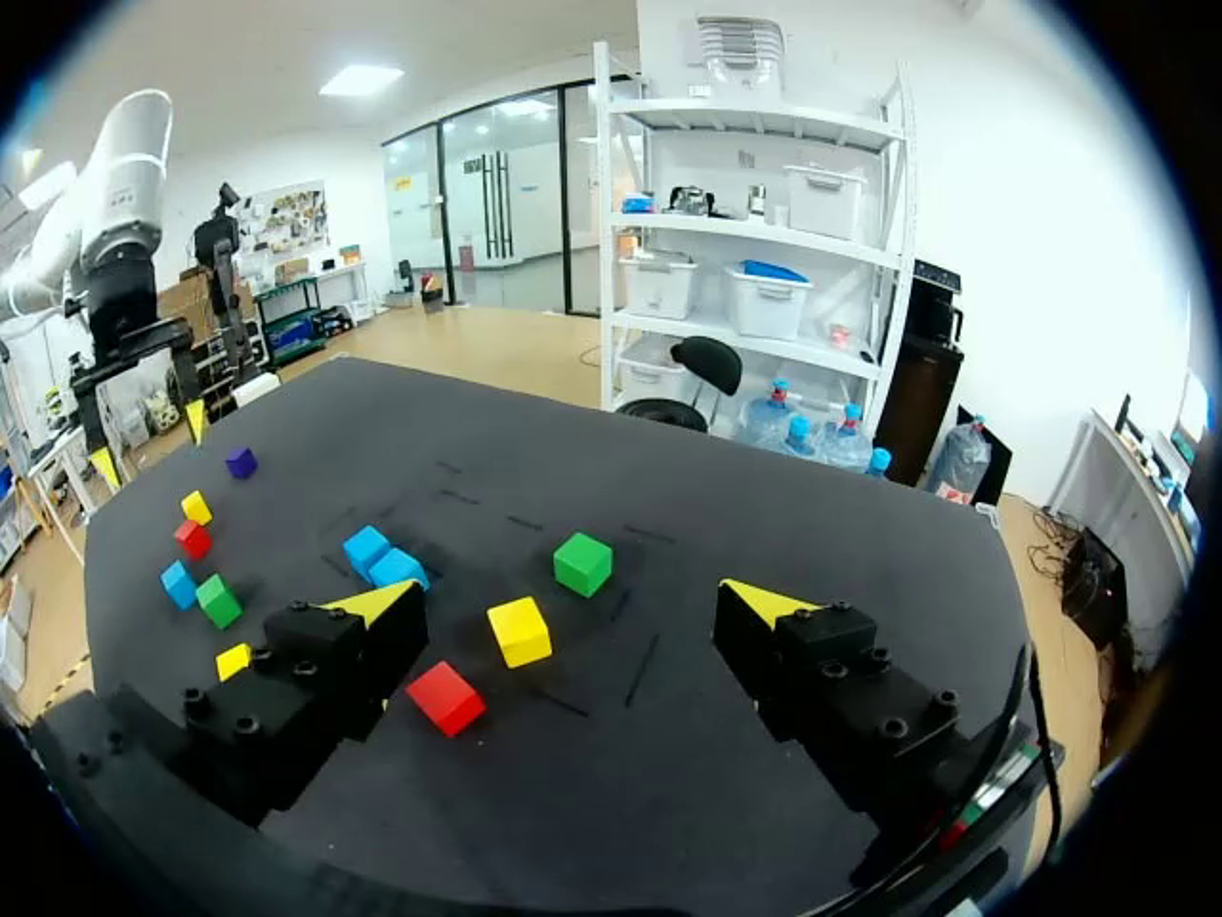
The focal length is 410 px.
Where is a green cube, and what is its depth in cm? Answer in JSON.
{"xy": [583, 564], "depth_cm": 26.4}
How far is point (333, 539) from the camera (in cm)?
31.4
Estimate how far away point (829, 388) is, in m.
1.445
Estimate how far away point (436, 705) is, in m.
0.173
